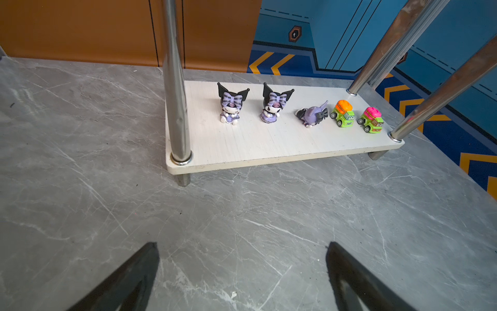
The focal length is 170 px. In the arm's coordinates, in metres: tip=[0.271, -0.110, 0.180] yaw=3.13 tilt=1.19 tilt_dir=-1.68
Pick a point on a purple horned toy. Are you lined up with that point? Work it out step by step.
Purple horned toy: pixel (313, 114)
Where the gripper would land if lowered straight down: (213, 286)
Error right in the picture ≈ 0.149 m
Error up in the picture ≈ 0.235 m
Picture right, in the arm's axes = (cos(yaw), sin(yaw)) = (cos(3.13), sin(3.13)) = (-1.000, 0.012)
Picture up, in the arm's axes = (-sin(yaw), cos(yaw)) = (-0.012, -1.000)
Move = error right · picture right + error up · picture up = 0.149 · (-1.000, 0.012) + 0.235 · (-0.012, -1.000) = (-0.152, -0.233) m
Goal = tip + move = (0.271, -0.110) + (-0.152, -0.233) = (0.119, -0.343) m
Length of the move = √((-0.152)² + (-0.233)²) = 0.278 m
Lined up (within 0.02 m)? 0.278 ≥ 0.02, so no
